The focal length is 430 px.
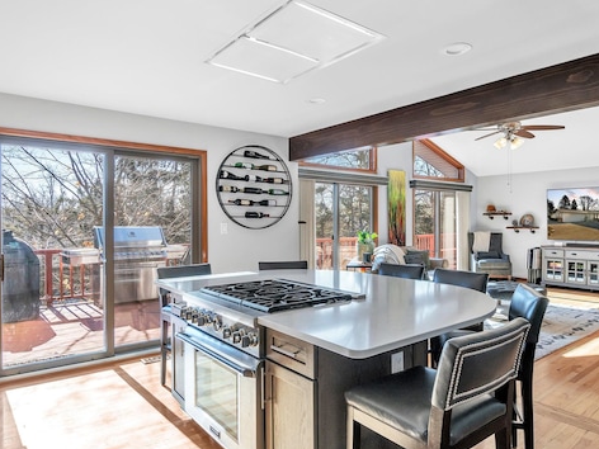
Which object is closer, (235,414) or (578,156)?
(235,414)

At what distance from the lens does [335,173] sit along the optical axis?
680 cm

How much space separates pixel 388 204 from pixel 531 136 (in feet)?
9.18

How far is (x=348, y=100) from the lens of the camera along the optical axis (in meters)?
3.53

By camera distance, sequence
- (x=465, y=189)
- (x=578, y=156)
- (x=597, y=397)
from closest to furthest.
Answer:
(x=597, y=397) → (x=578, y=156) → (x=465, y=189)

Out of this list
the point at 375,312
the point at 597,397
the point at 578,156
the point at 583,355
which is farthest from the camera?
the point at 578,156

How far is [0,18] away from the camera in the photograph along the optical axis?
227 centimetres

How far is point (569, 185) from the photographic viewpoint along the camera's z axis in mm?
7618

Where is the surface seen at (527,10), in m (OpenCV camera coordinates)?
(1.09, -1.03, 1.93)

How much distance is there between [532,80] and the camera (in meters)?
2.70

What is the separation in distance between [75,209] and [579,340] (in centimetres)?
513

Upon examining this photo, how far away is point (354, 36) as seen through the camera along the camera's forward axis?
7.53 ft

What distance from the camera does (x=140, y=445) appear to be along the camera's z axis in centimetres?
266

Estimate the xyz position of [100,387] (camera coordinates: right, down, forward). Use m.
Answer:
(-1.53, 1.27, 3.58)

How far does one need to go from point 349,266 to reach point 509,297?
2.14m

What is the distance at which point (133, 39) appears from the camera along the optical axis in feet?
8.08

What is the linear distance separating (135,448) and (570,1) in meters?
3.28

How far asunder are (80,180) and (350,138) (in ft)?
8.34

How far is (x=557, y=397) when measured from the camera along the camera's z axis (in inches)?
118

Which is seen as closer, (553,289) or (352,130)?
(352,130)

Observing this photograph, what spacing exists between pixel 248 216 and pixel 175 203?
30.2 inches

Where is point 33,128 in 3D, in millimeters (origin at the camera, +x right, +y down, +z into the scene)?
(-2198, -806, 3795)

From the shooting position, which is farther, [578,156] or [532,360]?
[578,156]
